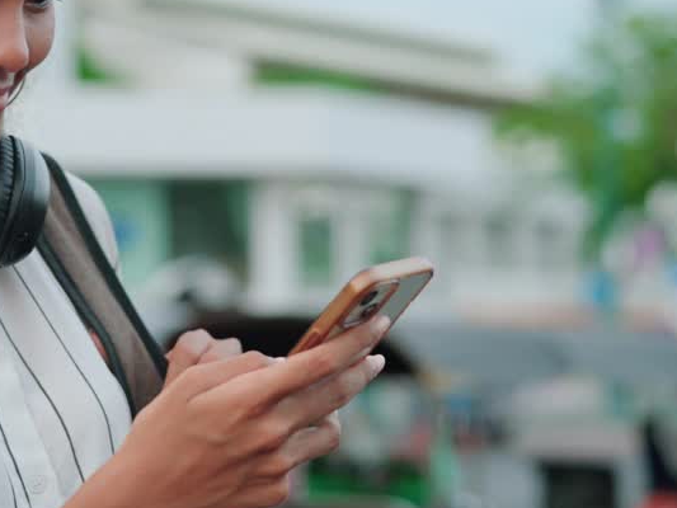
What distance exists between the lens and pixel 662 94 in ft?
119

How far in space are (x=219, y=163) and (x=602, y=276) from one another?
9.22 meters

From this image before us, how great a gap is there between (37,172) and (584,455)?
774 cm

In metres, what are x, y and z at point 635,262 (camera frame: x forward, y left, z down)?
(25.31, -4.43, 0.12)

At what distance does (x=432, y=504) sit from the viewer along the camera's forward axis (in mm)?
6693

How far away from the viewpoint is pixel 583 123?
34.7 meters

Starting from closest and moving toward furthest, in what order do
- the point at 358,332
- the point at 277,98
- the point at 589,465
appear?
the point at 358,332, the point at 589,465, the point at 277,98

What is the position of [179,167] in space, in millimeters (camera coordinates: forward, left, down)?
(31265, 2976, -1629)

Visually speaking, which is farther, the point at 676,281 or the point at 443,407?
the point at 676,281

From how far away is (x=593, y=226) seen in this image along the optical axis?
43.8 meters

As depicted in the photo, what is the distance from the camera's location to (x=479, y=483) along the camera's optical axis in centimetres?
742

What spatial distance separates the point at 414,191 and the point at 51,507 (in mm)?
32836

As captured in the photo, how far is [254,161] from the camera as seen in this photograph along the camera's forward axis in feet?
101

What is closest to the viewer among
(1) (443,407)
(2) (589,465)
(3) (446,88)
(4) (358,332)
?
(4) (358,332)

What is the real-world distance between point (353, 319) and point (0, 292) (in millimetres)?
492

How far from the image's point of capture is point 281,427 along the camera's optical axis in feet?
4.31

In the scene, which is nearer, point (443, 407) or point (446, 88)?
point (443, 407)

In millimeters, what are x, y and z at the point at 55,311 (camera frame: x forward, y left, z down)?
(1736, 295, 60)

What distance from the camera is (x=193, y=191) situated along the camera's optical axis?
31735 mm

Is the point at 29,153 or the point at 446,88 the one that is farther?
the point at 446,88

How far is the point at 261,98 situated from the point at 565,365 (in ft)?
77.5

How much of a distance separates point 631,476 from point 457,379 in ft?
9.67

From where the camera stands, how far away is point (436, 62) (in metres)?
53.7
